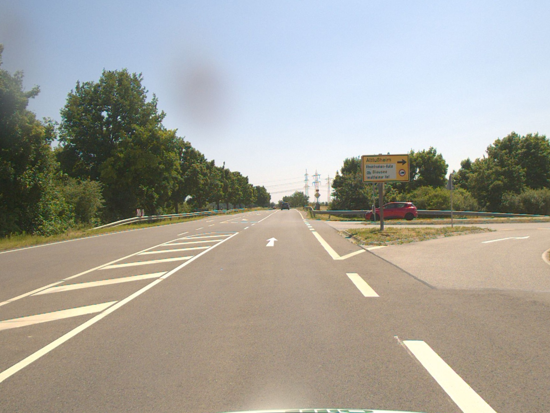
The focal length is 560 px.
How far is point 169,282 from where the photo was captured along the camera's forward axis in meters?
10.9

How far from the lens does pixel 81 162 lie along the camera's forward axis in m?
50.4

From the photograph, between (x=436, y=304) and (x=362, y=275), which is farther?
(x=362, y=275)

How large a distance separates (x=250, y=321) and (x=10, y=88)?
23.6 m

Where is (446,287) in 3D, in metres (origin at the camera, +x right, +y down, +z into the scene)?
(3.17, 1.41, 10.11)

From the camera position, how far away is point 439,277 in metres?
11.5

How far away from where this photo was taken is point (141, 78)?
48.5 meters

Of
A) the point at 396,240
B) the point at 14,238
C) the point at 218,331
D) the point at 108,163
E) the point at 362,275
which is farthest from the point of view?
the point at 108,163

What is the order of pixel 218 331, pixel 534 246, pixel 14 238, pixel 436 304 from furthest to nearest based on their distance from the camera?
1. pixel 14 238
2. pixel 534 246
3. pixel 436 304
4. pixel 218 331

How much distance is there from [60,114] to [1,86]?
54.0 ft

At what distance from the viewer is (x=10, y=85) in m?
28.8

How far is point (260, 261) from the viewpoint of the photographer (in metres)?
14.7

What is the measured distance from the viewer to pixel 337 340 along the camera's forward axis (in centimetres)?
633

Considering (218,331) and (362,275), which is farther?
(362,275)

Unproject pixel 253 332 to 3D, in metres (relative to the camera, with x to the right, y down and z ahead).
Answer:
(-0.26, 1.44, 6.71)

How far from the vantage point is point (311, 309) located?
818 centimetres

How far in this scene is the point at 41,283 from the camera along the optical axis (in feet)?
35.4

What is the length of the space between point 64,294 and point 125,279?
189 centimetres

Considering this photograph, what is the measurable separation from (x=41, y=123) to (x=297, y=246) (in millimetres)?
16396

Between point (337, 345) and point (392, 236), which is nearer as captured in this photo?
point (337, 345)

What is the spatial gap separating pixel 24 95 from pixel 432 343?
93.2 feet

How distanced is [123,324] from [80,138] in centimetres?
4107

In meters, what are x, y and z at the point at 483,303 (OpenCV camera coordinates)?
(3.25, 1.44, 8.51)
